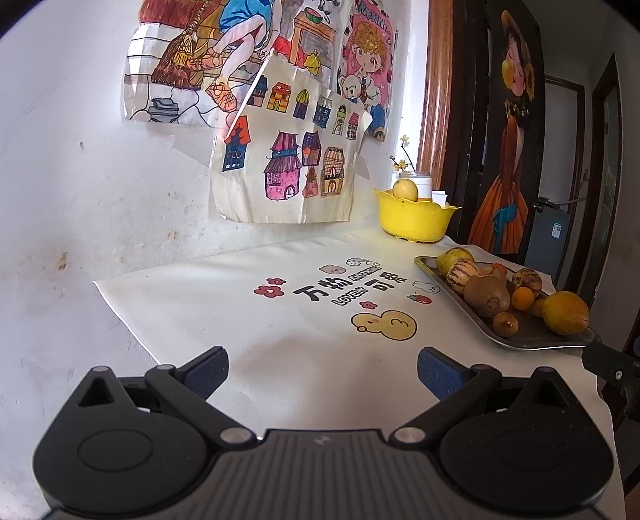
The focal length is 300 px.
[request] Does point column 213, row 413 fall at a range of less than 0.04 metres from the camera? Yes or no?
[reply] No
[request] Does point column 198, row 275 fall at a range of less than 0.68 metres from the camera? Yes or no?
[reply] Yes
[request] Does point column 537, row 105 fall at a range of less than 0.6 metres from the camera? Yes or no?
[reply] No
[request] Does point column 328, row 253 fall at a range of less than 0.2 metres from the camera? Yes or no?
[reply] No
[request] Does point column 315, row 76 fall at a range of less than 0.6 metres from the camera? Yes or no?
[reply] Yes
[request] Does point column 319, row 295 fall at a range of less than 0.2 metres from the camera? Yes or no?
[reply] No
